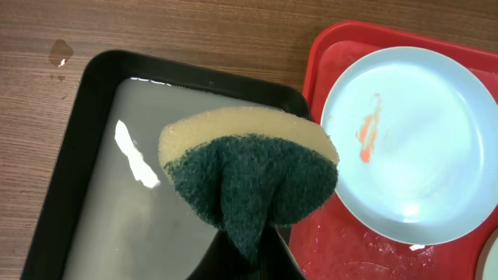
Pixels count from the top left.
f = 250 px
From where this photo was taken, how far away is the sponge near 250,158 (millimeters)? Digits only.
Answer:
70
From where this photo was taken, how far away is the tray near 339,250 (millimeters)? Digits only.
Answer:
235
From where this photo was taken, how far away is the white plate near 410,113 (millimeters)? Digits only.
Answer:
258
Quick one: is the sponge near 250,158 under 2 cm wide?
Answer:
no
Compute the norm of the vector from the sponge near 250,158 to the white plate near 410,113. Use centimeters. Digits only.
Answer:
25.2
